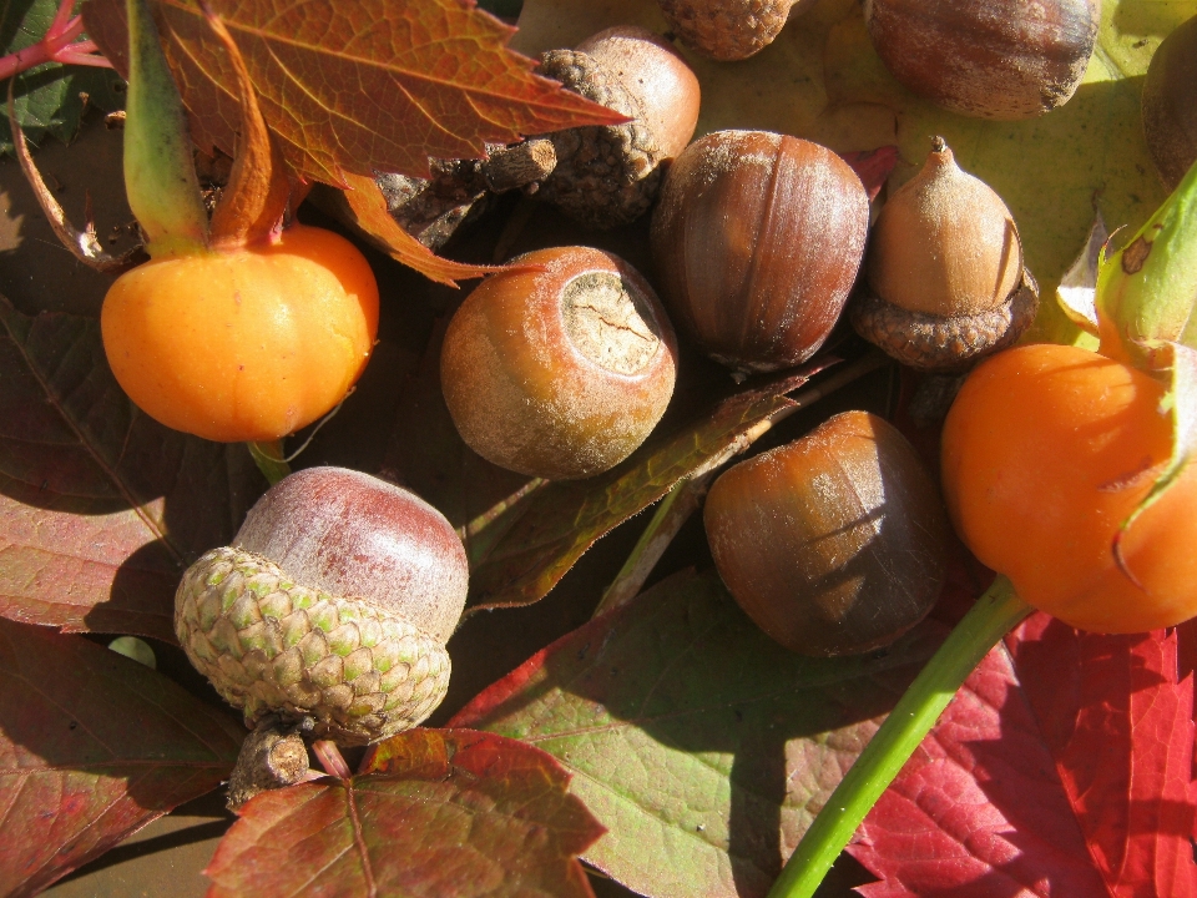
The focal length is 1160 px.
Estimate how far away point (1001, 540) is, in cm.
8.2
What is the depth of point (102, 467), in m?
0.090
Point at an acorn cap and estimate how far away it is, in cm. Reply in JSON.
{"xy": [304, 650], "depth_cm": 7.6}
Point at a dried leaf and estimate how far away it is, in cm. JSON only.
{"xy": [614, 497], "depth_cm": 9.0}
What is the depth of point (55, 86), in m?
0.094
